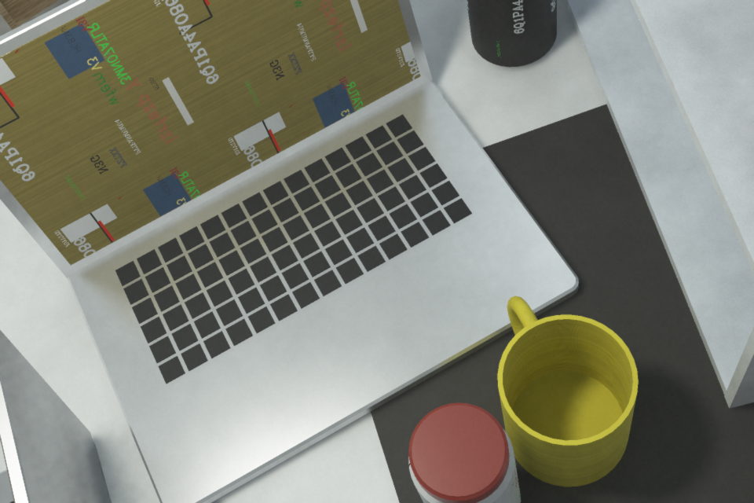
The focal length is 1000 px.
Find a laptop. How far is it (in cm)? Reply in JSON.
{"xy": [259, 218], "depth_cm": 79.2}
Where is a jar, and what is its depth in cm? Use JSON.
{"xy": [463, 457], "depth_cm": 56.2}
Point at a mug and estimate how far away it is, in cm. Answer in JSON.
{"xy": [565, 395], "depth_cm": 69.4}
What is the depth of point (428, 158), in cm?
79.2
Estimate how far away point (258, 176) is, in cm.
81.2
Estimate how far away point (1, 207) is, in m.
0.86
